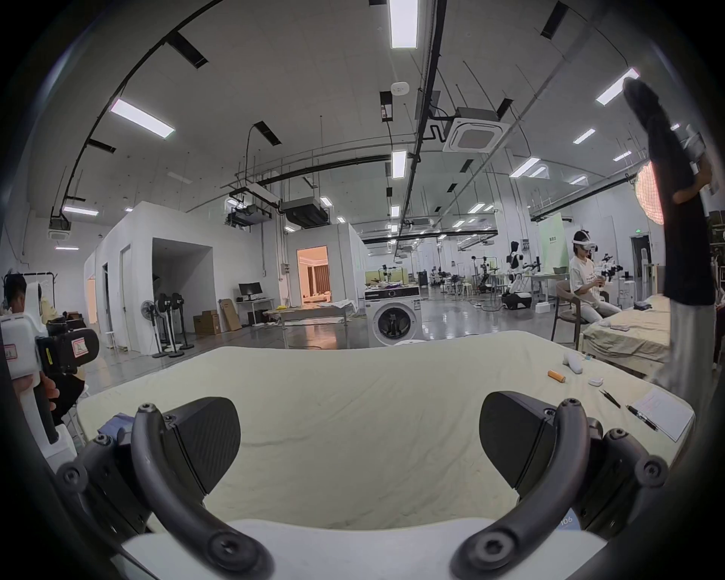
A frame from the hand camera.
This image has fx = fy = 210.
Prompt: depth from camera for the point at <209, 209>
(in meters) Answer in JSON.
Response: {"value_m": 7.15}

Prompt: depth from camera for the point at <286, 347>
(in meters) Answer in JSON.
Response: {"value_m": 3.08}

Prompt: depth from camera for the point at <418, 350>
(in meters) Answer in JSON.
Response: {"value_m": 1.01}

Prompt: depth from camera for the point at <385, 217>
(in meters) Answer in JSON.
Response: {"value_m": 9.88}

